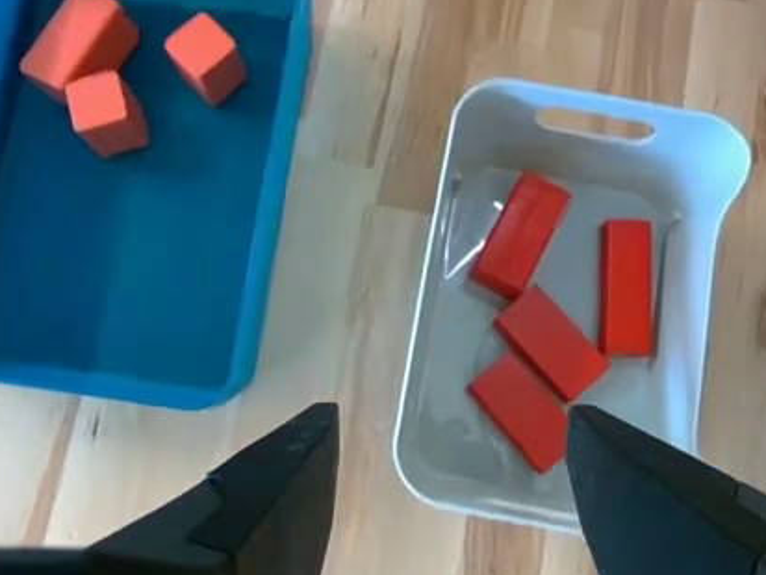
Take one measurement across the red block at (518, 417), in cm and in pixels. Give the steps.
Physical size ≈ 3.1 cm
Edge pixels: (503, 431), (548, 392)
Apparent size = sqrt((548 - 503)^2 + (431 - 392)^2) = 60 px
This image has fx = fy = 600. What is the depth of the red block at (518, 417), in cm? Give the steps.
Distance from the camera = focal length * physical size / apparent size = 600 * 3.1 / 60 = 31.0 cm
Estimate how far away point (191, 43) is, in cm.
33.0
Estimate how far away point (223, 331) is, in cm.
33.7
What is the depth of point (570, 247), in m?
0.341
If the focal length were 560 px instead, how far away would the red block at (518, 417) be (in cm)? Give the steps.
Distance from the camera = focal length * physical size / apparent size = 560 * 3.1 / 60 = 28.9 cm
